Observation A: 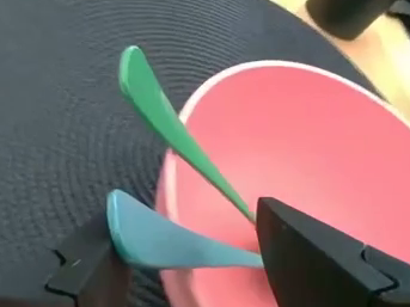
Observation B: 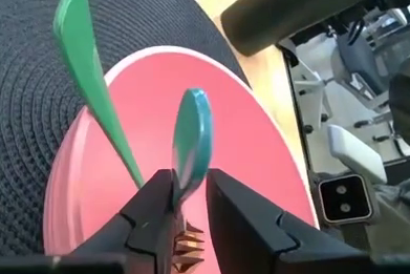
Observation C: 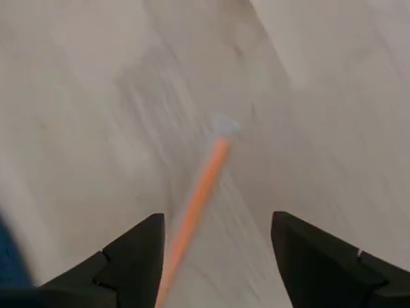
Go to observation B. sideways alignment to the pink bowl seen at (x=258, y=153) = Right: 5.1cm.
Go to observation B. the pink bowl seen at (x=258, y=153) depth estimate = 20.4cm.
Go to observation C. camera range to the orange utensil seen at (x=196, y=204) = 14.9cm.
